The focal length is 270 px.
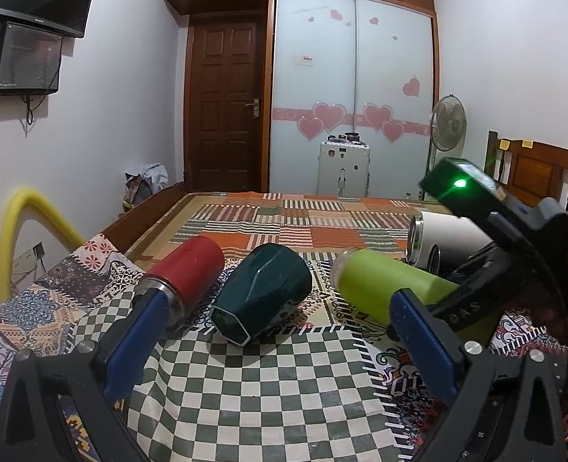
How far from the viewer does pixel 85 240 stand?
1.222 meters

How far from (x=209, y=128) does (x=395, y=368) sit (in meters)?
2.839

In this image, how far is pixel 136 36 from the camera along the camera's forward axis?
1.383m

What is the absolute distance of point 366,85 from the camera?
6.298ft

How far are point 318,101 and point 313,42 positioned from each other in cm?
53.3

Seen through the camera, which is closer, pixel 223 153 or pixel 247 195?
pixel 247 195

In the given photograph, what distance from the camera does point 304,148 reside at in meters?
2.142

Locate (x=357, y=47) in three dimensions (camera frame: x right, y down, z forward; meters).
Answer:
(0.634, -1.529, 1.787)

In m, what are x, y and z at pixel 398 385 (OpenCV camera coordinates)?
(0.094, 0.128, 0.177)

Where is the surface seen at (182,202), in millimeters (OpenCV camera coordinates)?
(-499, -136, 1237)

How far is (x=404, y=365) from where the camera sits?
19.7 cm

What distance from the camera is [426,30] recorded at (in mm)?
1662

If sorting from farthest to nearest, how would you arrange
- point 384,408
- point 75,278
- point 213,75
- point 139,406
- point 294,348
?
1. point 213,75
2. point 75,278
3. point 294,348
4. point 384,408
5. point 139,406

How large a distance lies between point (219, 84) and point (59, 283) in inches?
103.39

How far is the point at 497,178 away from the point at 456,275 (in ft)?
5.563

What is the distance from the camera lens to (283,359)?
21.3 cm

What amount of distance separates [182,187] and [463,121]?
1.980 meters

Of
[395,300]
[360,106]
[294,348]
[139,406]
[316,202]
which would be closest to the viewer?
[395,300]

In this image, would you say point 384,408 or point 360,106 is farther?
point 360,106

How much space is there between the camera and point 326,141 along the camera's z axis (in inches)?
72.33

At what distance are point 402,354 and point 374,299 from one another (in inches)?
2.42

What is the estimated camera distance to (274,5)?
5.310ft
